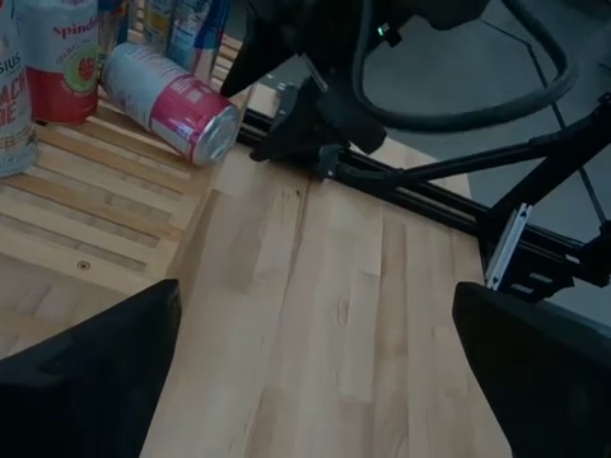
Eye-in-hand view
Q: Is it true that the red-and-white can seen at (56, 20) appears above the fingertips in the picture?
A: Yes.
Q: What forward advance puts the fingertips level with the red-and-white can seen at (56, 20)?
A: 0.233 m.
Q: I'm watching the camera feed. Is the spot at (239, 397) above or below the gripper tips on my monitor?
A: Below.
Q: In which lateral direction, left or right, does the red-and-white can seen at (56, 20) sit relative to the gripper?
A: Left.
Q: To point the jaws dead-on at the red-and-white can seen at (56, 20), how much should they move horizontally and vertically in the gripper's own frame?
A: 0.181 m to the left; 0.099 m up.
